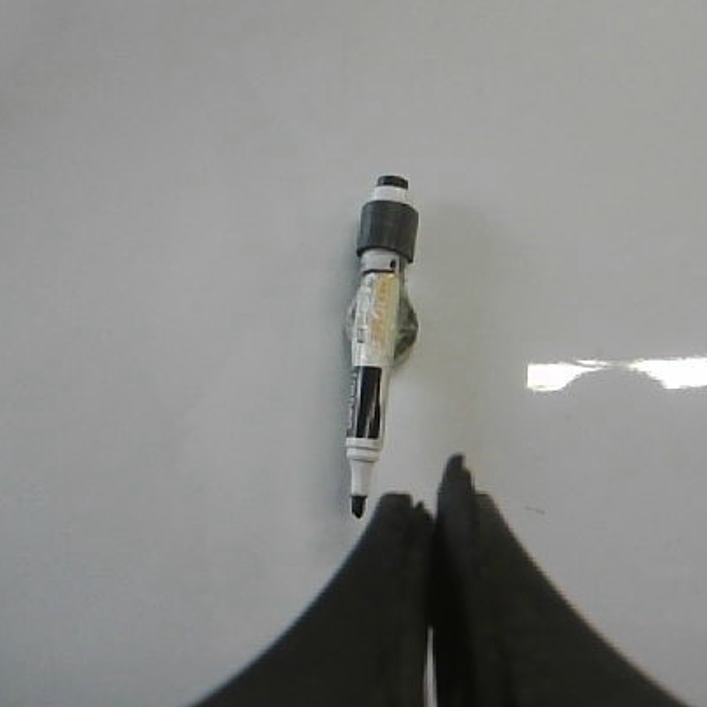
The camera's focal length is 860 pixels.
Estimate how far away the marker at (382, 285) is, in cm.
35.2
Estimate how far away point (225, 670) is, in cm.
35.4
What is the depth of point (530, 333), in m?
0.37
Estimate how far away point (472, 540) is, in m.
0.11
